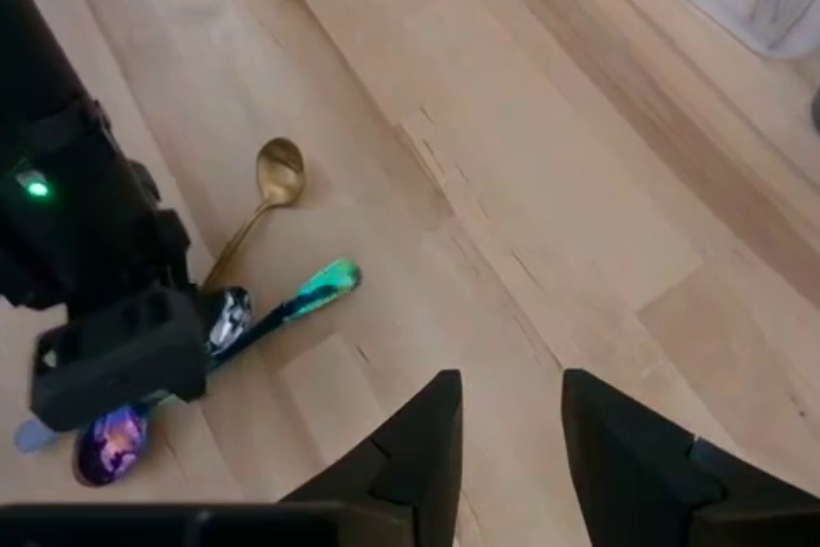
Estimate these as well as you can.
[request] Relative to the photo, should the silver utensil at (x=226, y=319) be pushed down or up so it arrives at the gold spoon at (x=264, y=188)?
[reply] Up
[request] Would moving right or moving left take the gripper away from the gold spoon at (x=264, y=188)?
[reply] Right
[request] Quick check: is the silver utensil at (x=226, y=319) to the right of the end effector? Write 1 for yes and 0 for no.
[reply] 0
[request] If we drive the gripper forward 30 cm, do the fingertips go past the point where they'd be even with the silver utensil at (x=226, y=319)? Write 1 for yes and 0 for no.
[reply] 1
